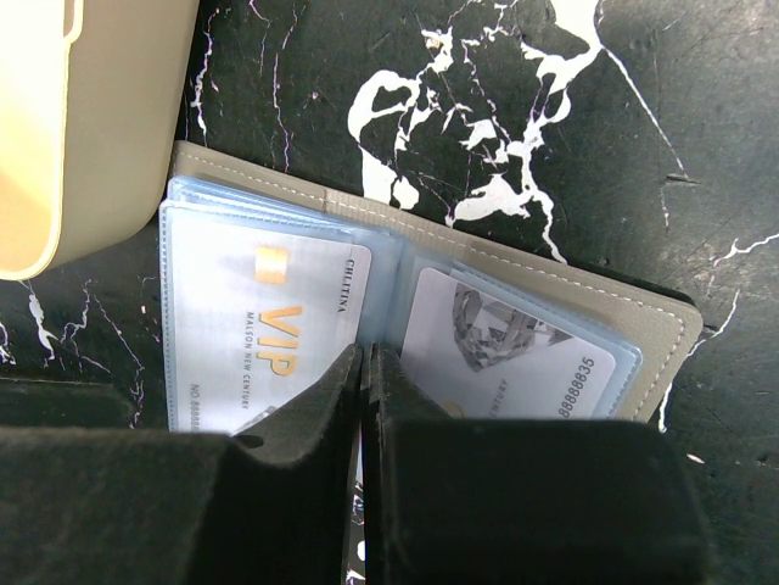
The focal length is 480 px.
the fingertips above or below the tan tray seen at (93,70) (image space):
Below
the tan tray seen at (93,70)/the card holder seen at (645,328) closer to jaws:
The card holder
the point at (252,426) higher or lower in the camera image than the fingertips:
Lower
